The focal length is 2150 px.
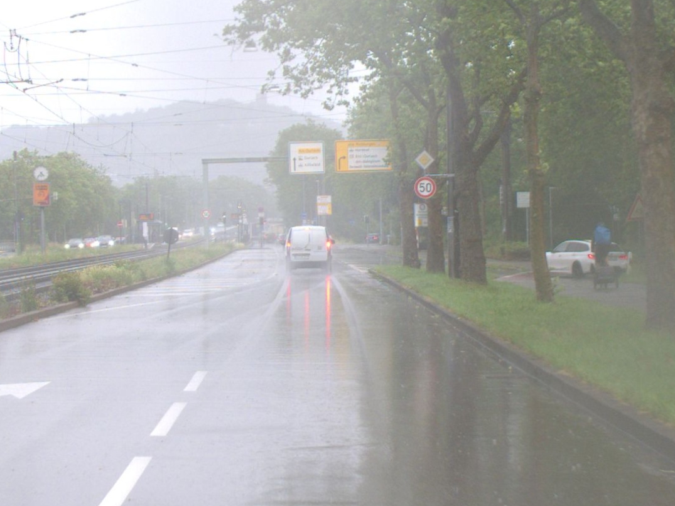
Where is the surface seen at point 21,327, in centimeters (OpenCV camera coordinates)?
(-473, 110, 3200)

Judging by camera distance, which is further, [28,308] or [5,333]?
[28,308]

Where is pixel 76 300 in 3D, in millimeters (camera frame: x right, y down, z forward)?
(-5020, 904, 41175)

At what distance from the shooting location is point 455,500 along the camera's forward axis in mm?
59836

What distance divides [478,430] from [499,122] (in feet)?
23.9

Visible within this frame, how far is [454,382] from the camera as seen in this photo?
60294 mm

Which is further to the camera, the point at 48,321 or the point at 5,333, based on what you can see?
the point at 48,321

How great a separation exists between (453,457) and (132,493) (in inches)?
1902

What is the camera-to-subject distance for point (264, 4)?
74671mm

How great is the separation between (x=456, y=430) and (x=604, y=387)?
41318mm

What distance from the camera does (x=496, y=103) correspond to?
6213 cm

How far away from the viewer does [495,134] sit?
5114cm

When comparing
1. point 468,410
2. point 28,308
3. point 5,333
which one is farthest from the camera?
point 468,410

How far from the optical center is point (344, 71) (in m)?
72.5

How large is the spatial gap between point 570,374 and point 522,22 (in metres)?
26.4

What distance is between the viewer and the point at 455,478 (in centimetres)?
6000

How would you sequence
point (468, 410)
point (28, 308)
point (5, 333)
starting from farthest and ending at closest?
1. point (468, 410)
2. point (28, 308)
3. point (5, 333)

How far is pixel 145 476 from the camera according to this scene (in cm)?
1310

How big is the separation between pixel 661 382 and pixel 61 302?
74.6 feet

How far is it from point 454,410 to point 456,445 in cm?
98

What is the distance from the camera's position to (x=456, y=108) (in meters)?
62.6

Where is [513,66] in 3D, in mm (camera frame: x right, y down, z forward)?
(4133, -4346, 50639)
